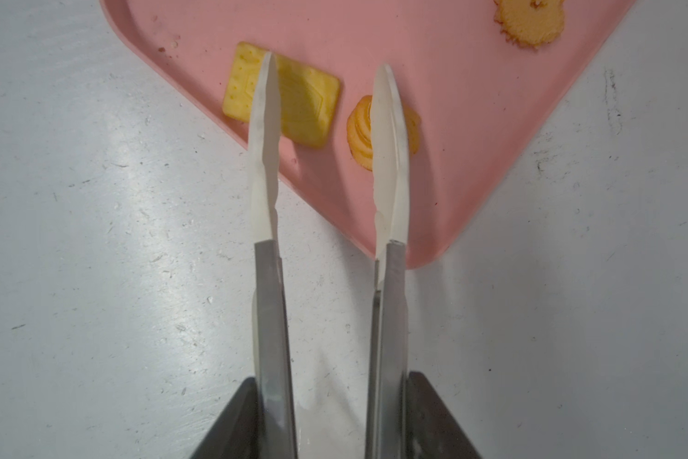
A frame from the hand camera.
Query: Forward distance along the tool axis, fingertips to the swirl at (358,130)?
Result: 11cm
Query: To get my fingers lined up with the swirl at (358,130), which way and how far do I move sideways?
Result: 2cm to the right
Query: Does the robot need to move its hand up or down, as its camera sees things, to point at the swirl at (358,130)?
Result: up
